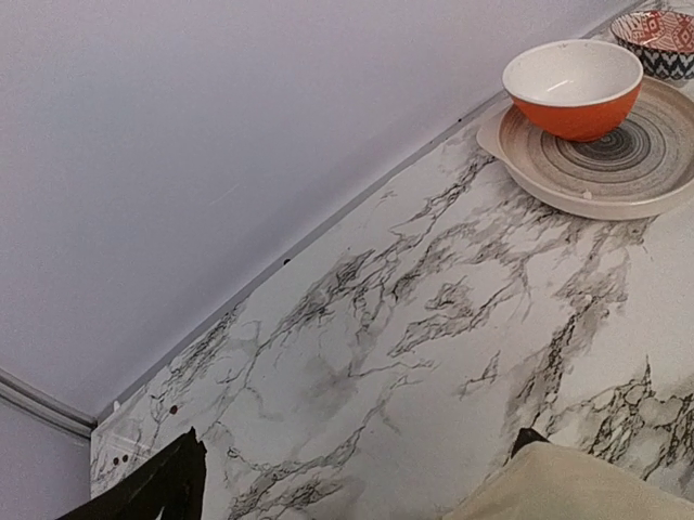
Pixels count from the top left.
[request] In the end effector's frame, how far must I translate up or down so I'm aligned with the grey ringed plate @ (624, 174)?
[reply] Up by 2.4 inches.
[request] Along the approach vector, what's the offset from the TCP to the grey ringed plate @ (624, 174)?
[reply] Approx. 6.3 inches.
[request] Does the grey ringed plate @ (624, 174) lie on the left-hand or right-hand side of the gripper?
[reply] Right.
